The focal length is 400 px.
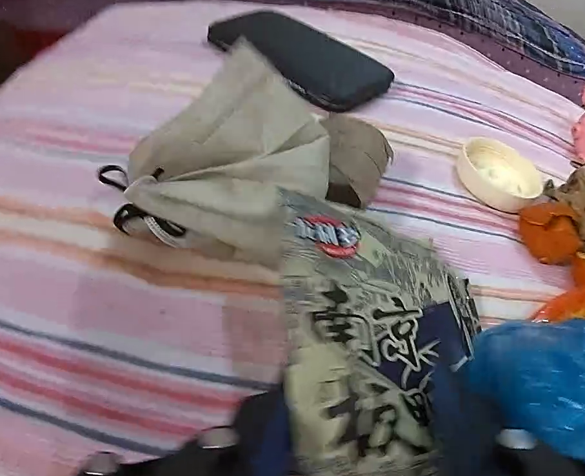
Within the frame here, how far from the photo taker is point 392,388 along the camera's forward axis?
9.6 centimetres

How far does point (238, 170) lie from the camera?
6.00 inches

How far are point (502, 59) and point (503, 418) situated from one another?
867mm

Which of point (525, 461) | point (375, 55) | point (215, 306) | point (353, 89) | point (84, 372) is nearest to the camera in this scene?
point (525, 461)

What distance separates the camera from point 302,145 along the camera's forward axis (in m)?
0.16

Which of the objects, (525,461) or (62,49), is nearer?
(525,461)

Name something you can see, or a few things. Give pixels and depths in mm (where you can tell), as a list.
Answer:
- black phone [301, 55]: 288 mm
- beige face mask [231, 153]: 152 mm
- blue plastic bag [547, 384]: 80 mm
- pink striped tabletop [43, 321]: 131 mm
- cream lid [495, 172]
- cardboard tube [354, 158]: 179 mm

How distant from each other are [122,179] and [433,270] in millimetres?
152

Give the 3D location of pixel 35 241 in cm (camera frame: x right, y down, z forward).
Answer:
(-11.9, -0.1, 15.5)

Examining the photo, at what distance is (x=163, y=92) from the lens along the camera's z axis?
248 mm

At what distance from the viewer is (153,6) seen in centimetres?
37.1

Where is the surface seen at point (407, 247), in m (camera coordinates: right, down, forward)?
(0.040, 0.003, 0.137)

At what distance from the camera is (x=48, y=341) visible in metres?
0.13

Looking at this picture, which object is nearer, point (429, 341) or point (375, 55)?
point (429, 341)

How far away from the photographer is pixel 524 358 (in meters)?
0.09

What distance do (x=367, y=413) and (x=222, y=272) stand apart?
3.54 inches

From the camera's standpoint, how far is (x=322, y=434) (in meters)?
0.09
